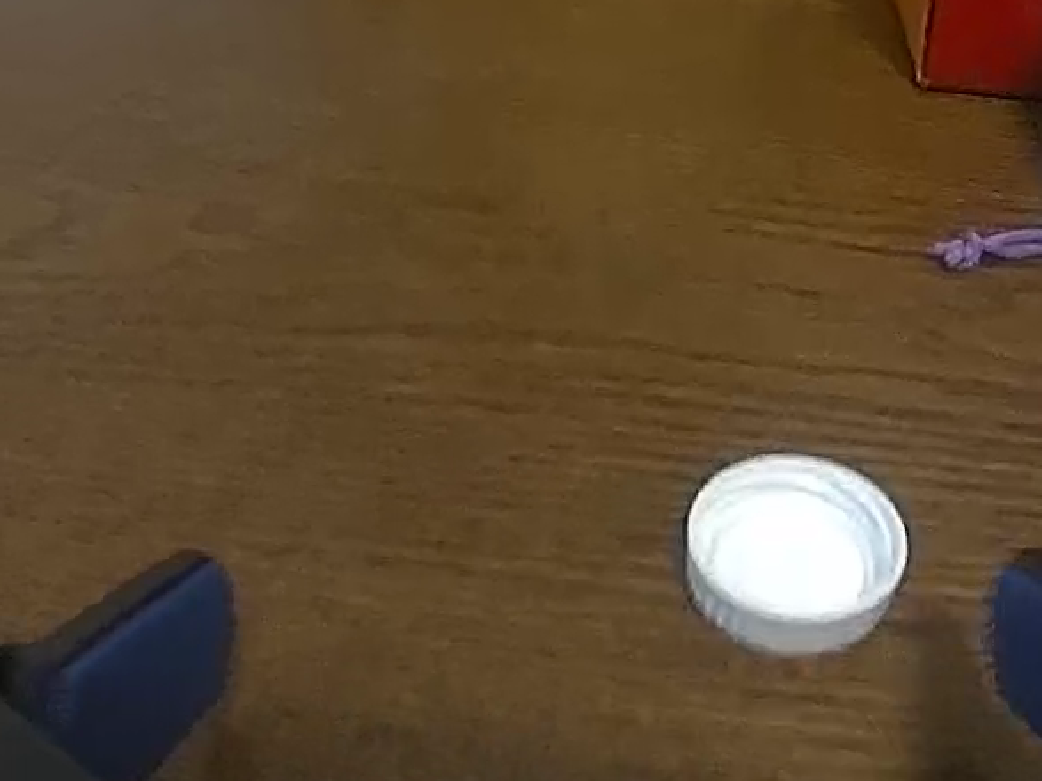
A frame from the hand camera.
(1) Is a finger opening of 7 centimetres too small for the white cap at <796, 547>? Return JSON.
Solution: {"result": false}
(2) With the wrist camera held in place, toward which side should the white cap at <796, 547> be moved to centre it horizontally in the image? Return JSON.
Solution: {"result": "left"}
